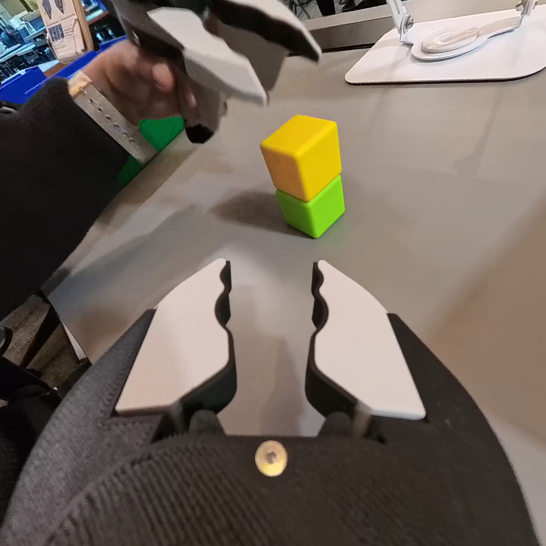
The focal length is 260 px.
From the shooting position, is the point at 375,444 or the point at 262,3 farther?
the point at 262,3

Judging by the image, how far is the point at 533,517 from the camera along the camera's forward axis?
0.365 feet

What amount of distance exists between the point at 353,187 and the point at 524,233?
0.136 metres

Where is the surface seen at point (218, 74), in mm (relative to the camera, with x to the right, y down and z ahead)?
(-33, -122, 163)

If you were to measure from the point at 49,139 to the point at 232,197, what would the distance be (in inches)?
6.93

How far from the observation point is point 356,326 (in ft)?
0.288

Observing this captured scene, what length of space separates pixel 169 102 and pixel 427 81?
29.9cm

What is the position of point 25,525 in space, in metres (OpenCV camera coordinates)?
(-0.042, 0.043, 0.044)

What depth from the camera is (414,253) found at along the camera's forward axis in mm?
200

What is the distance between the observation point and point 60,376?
3.837 ft

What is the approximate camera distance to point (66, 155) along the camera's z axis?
254 millimetres

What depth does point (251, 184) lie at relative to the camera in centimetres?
31.7

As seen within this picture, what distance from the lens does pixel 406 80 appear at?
13.05 inches

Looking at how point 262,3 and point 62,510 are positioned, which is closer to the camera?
point 62,510

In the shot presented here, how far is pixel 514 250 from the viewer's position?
177 millimetres

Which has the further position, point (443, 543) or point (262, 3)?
point (262, 3)

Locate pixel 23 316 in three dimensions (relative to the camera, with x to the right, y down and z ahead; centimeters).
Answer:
(-144.1, 25.1, 151.6)

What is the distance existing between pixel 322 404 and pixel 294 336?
0.118 metres

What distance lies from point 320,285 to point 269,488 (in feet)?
0.251

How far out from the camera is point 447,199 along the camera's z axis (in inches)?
8.57

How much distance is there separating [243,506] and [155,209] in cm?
36.9
